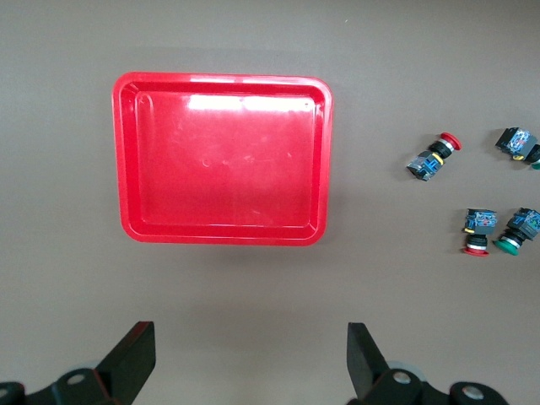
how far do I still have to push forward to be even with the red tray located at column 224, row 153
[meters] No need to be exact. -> 0.38 meters
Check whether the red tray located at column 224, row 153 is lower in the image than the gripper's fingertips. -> no
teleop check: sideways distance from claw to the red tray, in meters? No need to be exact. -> 0.07 meters left
